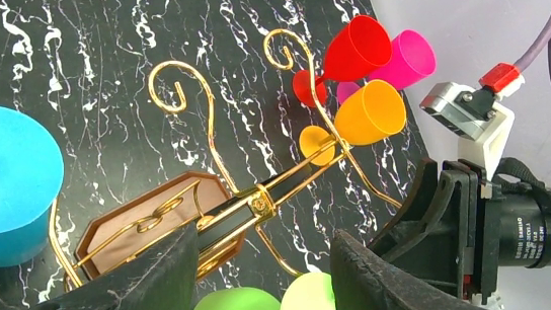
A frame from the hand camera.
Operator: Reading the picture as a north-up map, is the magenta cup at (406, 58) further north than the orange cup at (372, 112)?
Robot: yes
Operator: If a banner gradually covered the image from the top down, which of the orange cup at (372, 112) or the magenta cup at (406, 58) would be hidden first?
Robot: the magenta cup
